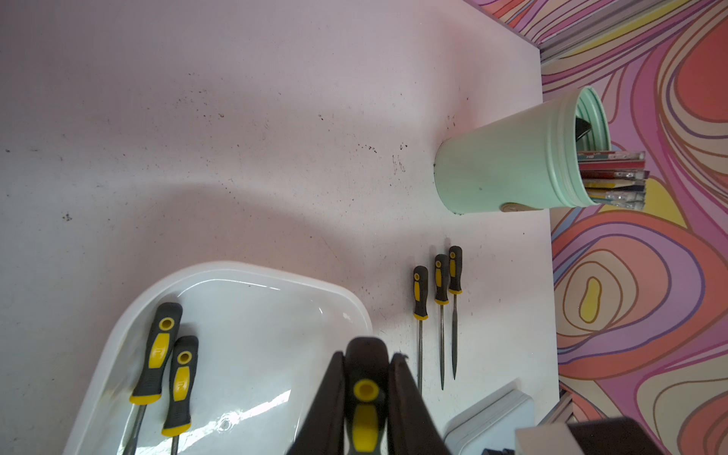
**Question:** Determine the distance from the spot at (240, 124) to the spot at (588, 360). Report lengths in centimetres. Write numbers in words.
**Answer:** Seventy-eight centimetres

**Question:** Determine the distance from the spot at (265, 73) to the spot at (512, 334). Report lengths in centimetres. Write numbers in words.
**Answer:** Fifty-two centimetres

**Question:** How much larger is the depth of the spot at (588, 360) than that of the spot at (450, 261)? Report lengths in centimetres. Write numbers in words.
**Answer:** Twenty-one centimetres

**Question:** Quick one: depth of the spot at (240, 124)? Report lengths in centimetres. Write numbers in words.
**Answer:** Twenty-two centimetres

